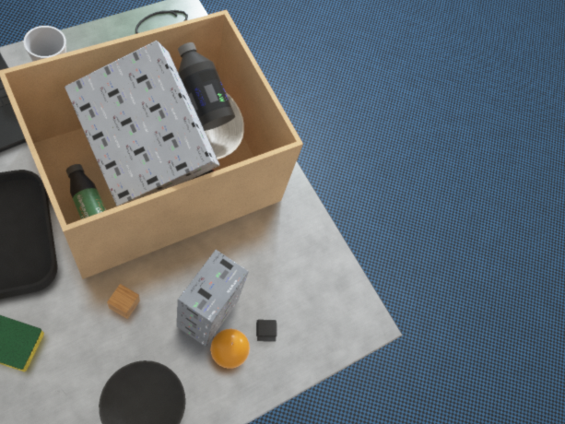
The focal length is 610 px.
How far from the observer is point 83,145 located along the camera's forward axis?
1.181m

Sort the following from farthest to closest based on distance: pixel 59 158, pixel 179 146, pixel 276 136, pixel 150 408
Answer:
pixel 59 158, pixel 276 136, pixel 150 408, pixel 179 146

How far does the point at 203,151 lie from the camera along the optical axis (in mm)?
932

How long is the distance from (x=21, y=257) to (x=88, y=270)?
126 mm

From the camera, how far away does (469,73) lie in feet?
8.664

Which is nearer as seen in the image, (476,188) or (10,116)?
(10,116)

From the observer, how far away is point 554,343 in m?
2.176

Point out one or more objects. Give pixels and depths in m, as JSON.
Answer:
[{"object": "bottle", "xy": [204, 88], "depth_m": 1.020}, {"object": "box", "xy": [141, 124], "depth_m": 0.944}, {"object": "bowl", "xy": [142, 401], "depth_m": 1.005}]

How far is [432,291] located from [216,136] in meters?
1.333

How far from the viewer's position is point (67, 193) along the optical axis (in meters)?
1.135

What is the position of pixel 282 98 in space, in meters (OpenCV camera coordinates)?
(0.000, -0.453, 2.420)

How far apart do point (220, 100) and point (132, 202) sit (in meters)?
0.240

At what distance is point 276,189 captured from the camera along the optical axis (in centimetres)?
113.9

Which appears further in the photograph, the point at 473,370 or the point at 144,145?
the point at 473,370

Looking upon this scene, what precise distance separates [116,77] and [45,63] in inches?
5.38

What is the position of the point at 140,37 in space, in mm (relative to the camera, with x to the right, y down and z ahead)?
(-243, -299, 1045)

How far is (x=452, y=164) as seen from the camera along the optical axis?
2.425 metres

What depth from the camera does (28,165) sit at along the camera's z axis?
1148 millimetres
